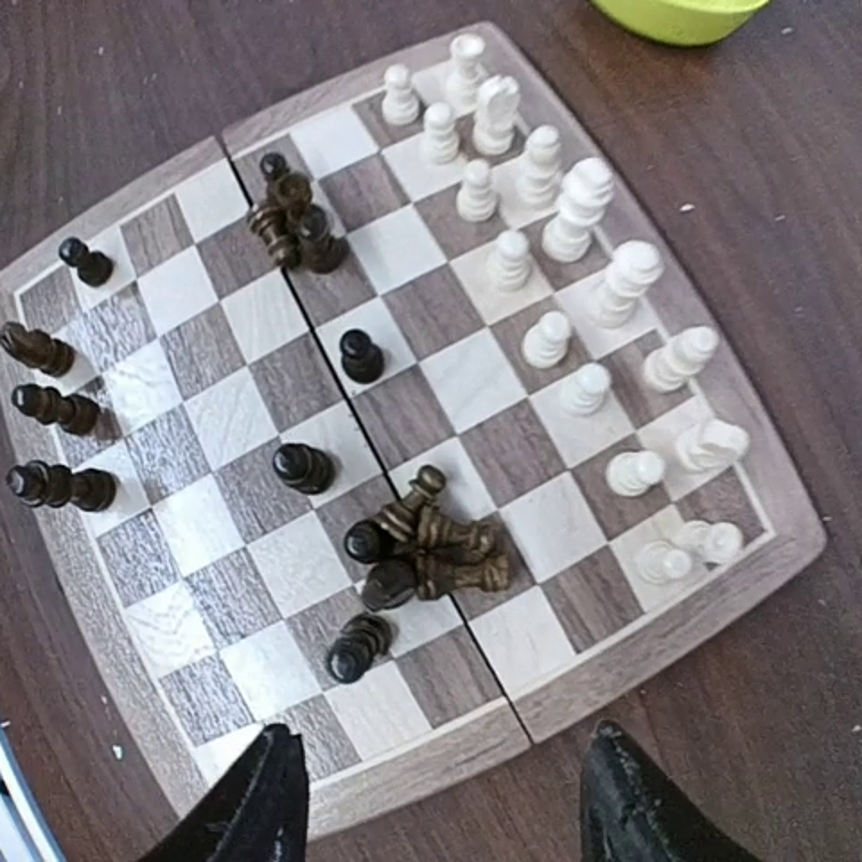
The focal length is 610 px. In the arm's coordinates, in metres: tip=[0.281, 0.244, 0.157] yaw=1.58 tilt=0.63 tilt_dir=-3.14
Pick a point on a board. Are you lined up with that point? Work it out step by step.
Board: pixel (212, 584)
Going straight down, the gripper lands at: (439, 651)
Offset right in the picture ~ -0.085 m
Offset up in the picture ~ 0.023 m
Picture right, in the arm's axes = (cos(yaw), sin(yaw)) = (cos(1.58), sin(1.58)) = (-0.009, 1.000)
Picture up, in the arm's axes = (-sin(yaw), cos(yaw)) = (-1.000, -0.009)
Move = offset right * picture right + offset up * picture up = -0.085 * (-0.009, 1.000) + 0.023 * (-1.000, -0.009) = (-0.022, -0.085) m
Target = tip + move = (0.281, 0.244) + (-0.022, -0.085) = (0.259, 0.159) m
Distance to move = sqrt((-0.022)**2 + (-0.085)**2) = 0.088 m
Lined up (within 0.02 m)? 0.088 >= 0.02, so no
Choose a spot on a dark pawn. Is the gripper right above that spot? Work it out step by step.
Dark pawn: pixel (92, 264)
Going straight down, the gripper lands at: (439, 651)
Offset right in the picture ~ -0.144 m
Offset up in the picture ~ 0.149 m
Picture right, in the arm's axes = (cos(yaw), sin(yaw)) = (cos(1.58), sin(1.58)) = (-0.009, 1.000)
Picture up, in the arm's axes = (-sin(yaw), cos(yaw)) = (-1.000, -0.009)
Move = offset right * picture right + offset up * picture up = -0.144 * (-0.009, 1.000) + 0.149 * (-1.000, -0.009) = (-0.148, -0.145) m
Target = tip + move = (0.281, 0.244) + (-0.148, -0.145) = (0.133, 0.099) m
Distance to move = sqrt((-0.148)**2 + (-0.145)**2) = 0.207 m
Lined up (within 0.02 m)? 0.207 >= 0.02, so no
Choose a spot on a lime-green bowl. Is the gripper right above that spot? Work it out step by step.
Lime-green bowl: pixel (676, 22)
Going straight down, the gripper lands at: (439, 651)
Offset right in the picture ~ 0.124 m
Offset up in the picture ~ 0.282 m
Picture right, in the arm's axes = (cos(yaw), sin(yaw)) = (cos(1.58), sin(1.58)) = (-0.009, 1.000)
Picture up, in the arm's axes = (-sin(yaw), cos(yaw)) = (-1.000, -0.009)
Move = offset right * picture right + offset up * picture up = 0.124 * (-0.009, 1.000) + 0.282 * (-1.000, -0.009) = (-0.283, 0.121) m
Target = tip + move = (0.281, 0.244) + (-0.283, 0.121) = (-0.002, 0.365) m
Distance to move = sqrt((-0.283)**2 + 0.121**2) = 0.308 m
Lined up (within 0.02 m)? 0.308 >= 0.02, so no
